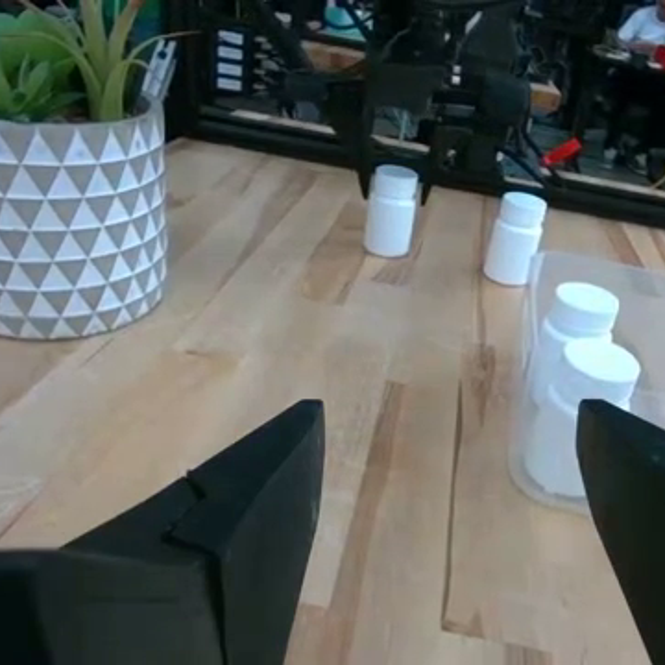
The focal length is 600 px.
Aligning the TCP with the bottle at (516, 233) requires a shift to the right.
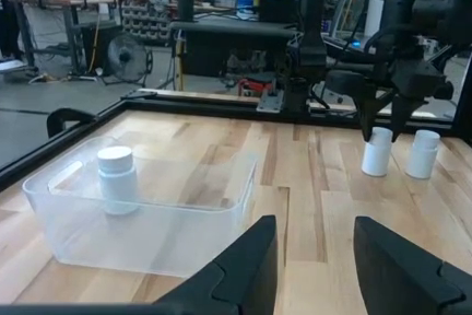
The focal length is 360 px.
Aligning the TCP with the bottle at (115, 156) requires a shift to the left.
